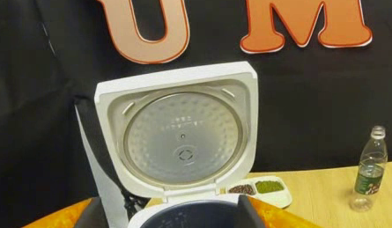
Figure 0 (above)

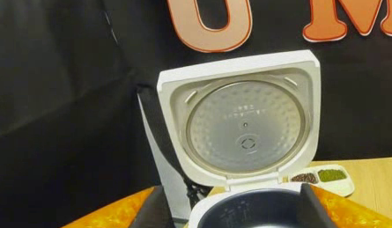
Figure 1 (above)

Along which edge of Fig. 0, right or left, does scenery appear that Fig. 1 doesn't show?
Right.
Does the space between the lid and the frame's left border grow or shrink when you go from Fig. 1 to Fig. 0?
Shrink.
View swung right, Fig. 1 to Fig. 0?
Yes.
